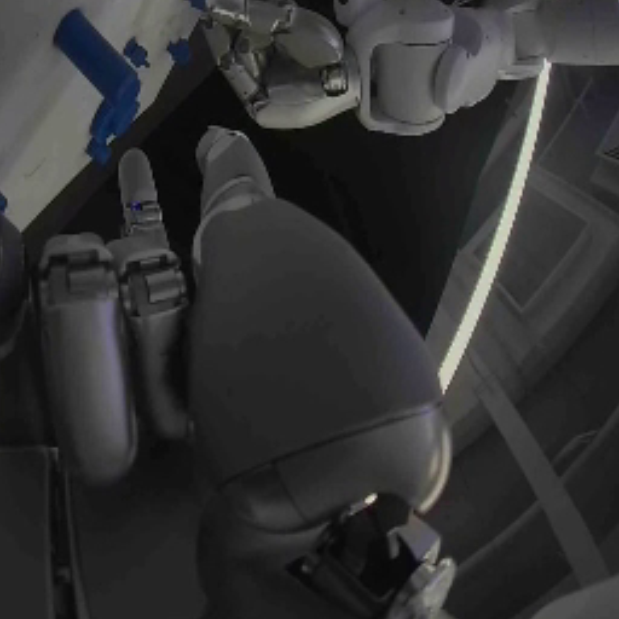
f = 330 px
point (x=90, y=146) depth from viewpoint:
9.2 inches
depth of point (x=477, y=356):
97.2 inches
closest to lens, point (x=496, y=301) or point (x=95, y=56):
point (x=95, y=56)
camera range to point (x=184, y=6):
8.4 inches
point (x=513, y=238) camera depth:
95.9 inches
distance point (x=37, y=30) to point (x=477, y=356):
111.0 inches
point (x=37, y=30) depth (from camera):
2.7 inches
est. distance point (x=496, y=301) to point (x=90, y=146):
110.2 inches
